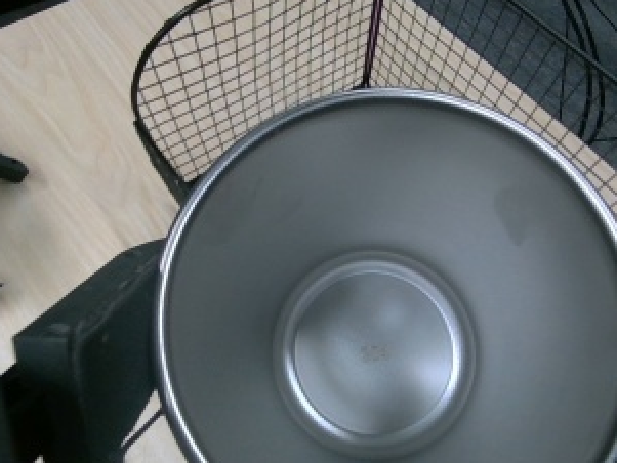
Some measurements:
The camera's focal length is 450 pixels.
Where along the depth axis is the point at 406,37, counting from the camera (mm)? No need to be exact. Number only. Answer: 444
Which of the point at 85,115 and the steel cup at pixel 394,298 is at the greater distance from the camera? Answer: point at 85,115
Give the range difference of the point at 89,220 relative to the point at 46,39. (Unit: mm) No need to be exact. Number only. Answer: -77
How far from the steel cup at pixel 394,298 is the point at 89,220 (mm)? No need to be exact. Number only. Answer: 325
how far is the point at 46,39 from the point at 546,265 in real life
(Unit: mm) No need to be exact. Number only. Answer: 501
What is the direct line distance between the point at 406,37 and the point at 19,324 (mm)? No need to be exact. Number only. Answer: 417
